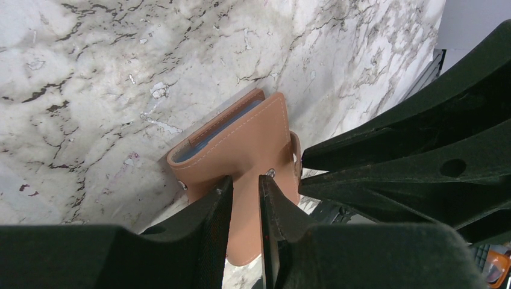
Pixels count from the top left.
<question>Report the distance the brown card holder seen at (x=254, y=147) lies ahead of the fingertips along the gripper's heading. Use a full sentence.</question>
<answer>Along where the gripper points, the separation between its tips and the brown card holder seen at (x=254, y=147) is 1.8 cm.</answer>
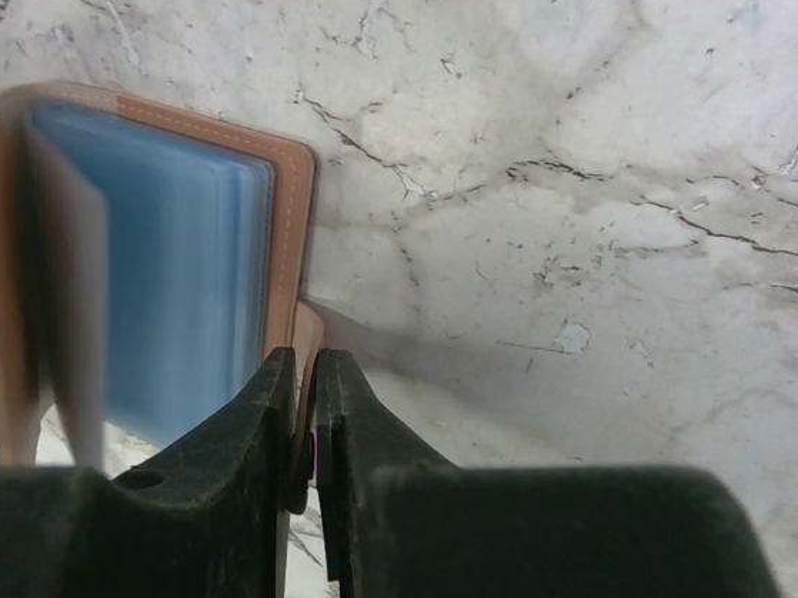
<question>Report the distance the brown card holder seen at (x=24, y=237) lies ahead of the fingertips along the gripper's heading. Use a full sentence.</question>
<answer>Along where the gripper points, the separation between its tips and the brown card holder seen at (x=24, y=237) is 3.7 cm.</answer>
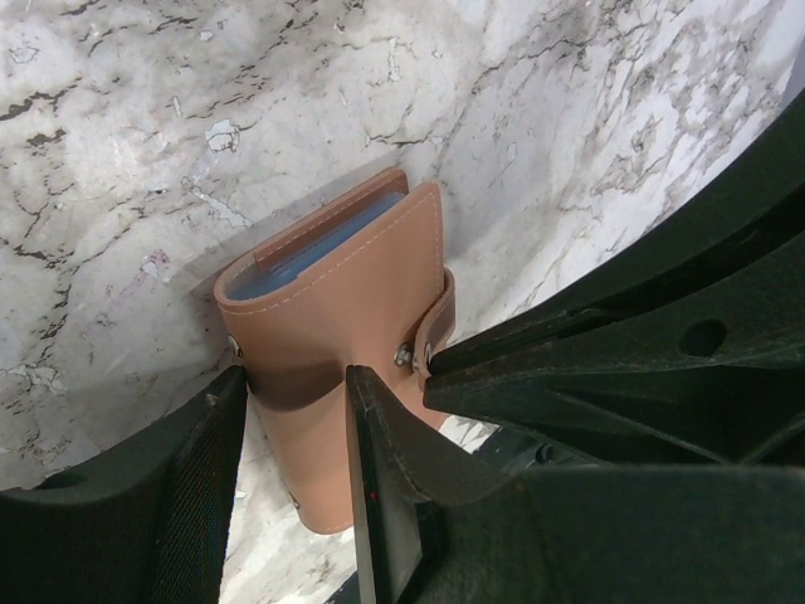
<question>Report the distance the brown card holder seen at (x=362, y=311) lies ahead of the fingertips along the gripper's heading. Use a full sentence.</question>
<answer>Along where the gripper points, the separation between its tips and the brown card holder seen at (x=362, y=311) is 1.5 cm.</answer>
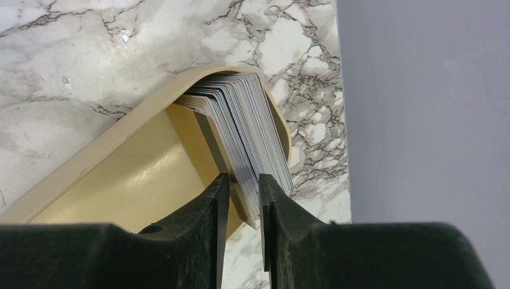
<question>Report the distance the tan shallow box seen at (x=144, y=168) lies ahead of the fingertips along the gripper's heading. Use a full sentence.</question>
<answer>Along where the gripper points, the separation between its tips and the tan shallow box seen at (x=144, y=168) is 2.0 cm.</answer>
